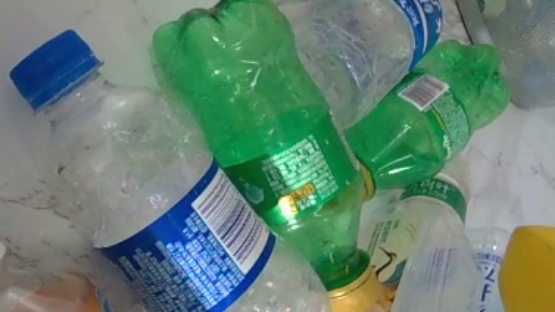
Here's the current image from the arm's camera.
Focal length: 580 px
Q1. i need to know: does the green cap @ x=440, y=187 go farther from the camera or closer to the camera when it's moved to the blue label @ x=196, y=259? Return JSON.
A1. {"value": "closer"}

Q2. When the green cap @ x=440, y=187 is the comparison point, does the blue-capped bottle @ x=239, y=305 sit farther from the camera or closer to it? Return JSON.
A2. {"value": "closer"}

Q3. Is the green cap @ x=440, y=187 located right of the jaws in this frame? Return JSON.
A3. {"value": true}

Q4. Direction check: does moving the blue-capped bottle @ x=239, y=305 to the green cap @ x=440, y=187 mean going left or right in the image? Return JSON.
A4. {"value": "right"}

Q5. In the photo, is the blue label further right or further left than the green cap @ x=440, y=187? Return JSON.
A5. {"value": "left"}

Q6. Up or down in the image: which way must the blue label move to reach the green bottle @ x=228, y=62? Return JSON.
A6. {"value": "up"}

